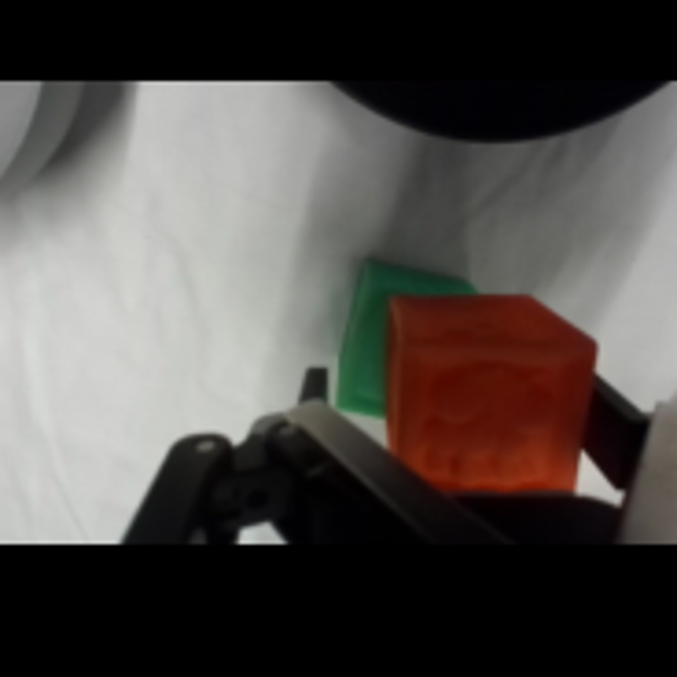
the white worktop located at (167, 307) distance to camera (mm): 227
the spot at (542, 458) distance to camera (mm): 124
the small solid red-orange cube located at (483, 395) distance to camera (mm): 121
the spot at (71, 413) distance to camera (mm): 250
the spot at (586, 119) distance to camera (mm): 133
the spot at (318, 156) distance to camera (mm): 200
